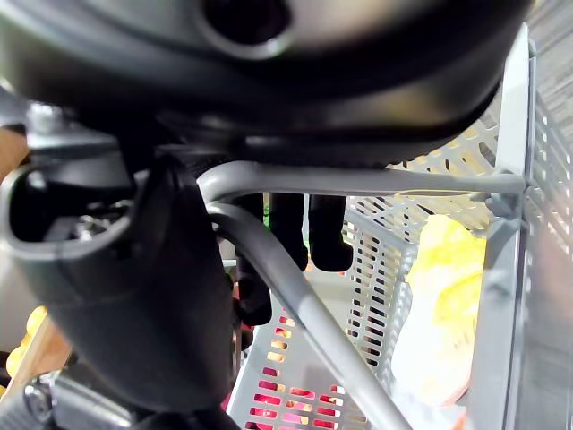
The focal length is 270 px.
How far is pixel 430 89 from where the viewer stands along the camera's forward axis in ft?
0.165

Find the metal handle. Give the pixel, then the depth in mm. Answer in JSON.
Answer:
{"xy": [404, 184], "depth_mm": 98}

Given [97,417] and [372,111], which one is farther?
[97,417]

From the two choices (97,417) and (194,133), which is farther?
(97,417)

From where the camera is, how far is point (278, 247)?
0.275 feet

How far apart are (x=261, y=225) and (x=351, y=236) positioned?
27.3cm

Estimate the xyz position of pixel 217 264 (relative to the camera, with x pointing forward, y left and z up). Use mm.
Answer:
(67, 19, -11)

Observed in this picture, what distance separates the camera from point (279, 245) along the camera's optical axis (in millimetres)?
84

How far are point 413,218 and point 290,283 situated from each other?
0.299m

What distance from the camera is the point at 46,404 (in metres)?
0.148

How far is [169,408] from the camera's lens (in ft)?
0.216

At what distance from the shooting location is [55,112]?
0.048m

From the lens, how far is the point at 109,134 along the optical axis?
49mm

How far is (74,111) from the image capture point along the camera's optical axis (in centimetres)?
4.7

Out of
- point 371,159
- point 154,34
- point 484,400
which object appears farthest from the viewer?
point 484,400

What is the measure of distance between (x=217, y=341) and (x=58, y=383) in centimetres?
15.0

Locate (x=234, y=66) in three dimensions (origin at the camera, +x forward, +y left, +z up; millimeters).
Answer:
(42, 9, 24)

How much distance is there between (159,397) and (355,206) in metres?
0.312
